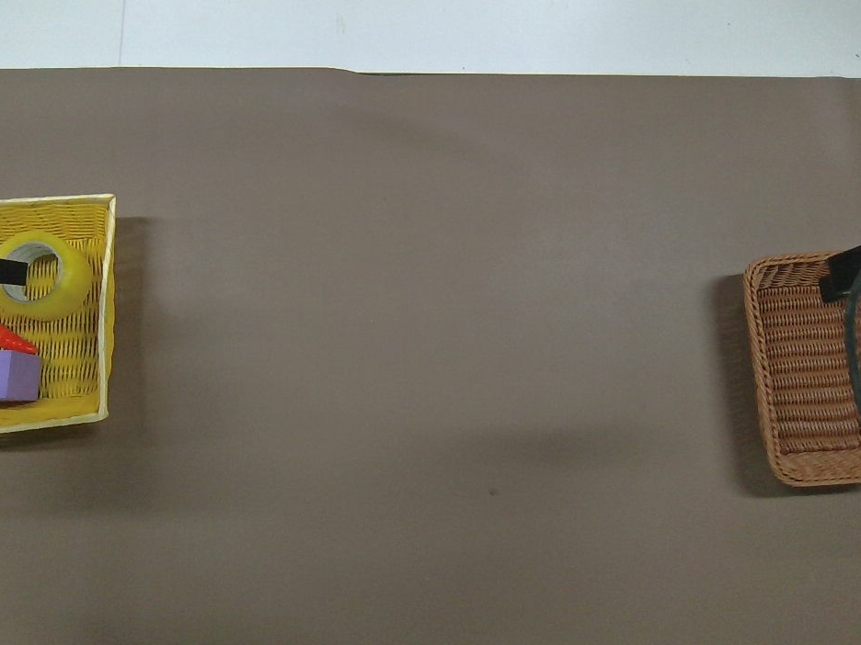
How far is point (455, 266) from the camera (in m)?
0.89
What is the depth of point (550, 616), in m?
0.83
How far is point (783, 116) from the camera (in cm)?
92.8
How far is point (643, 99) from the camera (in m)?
0.93
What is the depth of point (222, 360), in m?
0.87
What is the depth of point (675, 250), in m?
0.90
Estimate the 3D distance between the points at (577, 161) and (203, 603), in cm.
80.1
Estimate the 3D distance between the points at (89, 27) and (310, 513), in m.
0.78
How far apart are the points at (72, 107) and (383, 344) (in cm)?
57.4
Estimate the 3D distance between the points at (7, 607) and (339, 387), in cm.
51.2
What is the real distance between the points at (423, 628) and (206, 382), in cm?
43.5
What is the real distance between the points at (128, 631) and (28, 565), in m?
0.16
